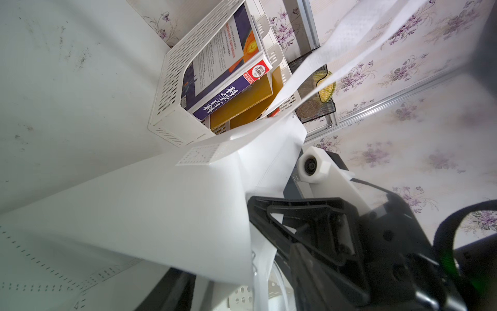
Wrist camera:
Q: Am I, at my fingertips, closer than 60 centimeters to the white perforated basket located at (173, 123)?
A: yep
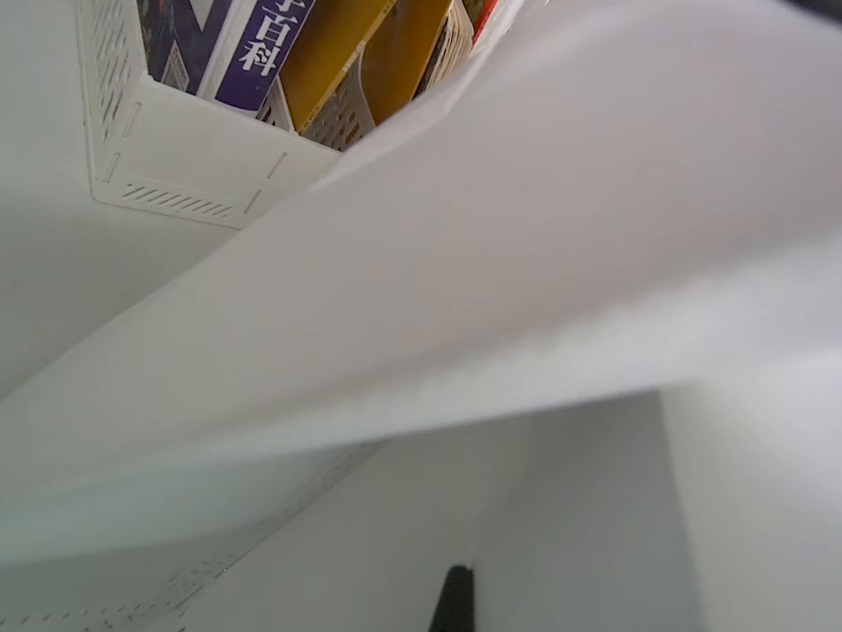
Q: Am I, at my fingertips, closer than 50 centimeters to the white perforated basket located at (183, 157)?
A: yep
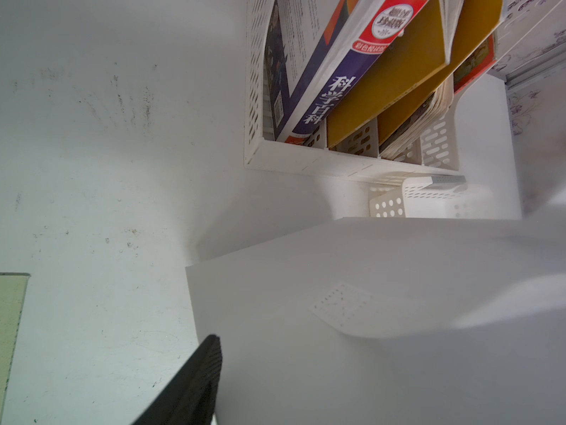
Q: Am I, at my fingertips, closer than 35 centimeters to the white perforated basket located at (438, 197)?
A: nope
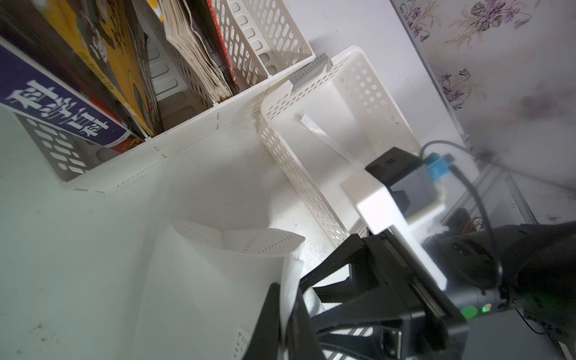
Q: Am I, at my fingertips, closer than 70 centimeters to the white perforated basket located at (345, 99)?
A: yep
